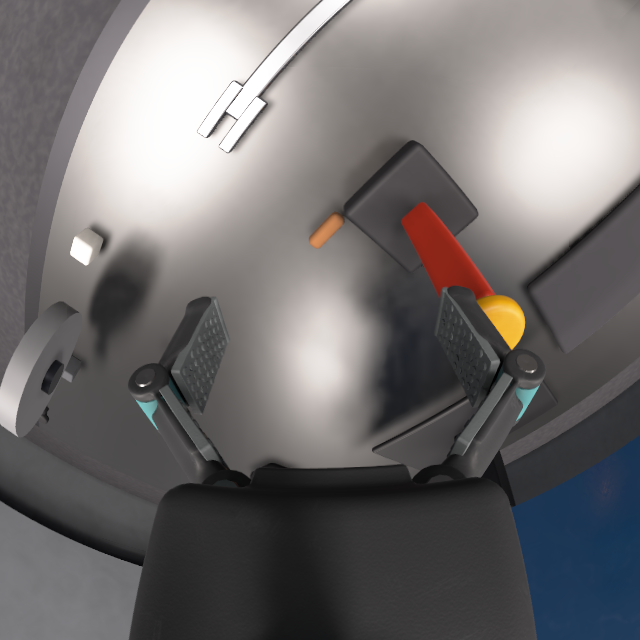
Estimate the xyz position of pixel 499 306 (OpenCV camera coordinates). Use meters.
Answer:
(0.078, -0.006, 0.126)

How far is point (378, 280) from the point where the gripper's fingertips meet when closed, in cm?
20.7

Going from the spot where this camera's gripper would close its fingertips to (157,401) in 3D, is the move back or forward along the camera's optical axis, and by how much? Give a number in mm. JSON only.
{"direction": "back", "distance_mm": 48}

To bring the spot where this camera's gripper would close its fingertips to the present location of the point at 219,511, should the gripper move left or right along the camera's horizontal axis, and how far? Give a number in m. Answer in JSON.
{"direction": "left", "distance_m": 0.023}

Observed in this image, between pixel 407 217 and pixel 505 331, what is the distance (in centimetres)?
13.5

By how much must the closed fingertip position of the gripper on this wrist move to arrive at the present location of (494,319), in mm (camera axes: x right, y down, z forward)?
(72, 3, -7)

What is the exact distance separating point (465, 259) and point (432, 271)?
0.022 m

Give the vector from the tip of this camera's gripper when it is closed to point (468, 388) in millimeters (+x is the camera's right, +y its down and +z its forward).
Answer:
(48, 28, -30)

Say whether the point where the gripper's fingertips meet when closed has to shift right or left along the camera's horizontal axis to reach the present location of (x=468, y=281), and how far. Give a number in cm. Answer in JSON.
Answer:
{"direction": "right", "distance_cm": 7.0}

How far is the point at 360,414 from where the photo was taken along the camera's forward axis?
0.489m

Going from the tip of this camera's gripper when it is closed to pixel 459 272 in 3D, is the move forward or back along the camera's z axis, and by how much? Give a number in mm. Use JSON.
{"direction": "forward", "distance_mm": 23}

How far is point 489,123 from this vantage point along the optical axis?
22.1 centimetres

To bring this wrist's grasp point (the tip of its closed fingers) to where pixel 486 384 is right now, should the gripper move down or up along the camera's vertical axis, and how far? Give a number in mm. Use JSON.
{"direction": "down", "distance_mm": 25}

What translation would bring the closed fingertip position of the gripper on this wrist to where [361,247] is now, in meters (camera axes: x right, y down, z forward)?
(0.035, -0.067, 0.171)

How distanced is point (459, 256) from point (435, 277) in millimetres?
18

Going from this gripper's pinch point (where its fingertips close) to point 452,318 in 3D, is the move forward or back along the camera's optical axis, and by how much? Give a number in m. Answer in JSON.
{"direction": "back", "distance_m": 0.021}

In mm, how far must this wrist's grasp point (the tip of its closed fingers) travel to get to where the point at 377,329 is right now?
247

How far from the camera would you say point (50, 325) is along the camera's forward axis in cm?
22.9

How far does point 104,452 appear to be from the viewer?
0.657m

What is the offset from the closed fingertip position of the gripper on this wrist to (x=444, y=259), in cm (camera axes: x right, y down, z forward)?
(6.7, -3.2, 3.8)
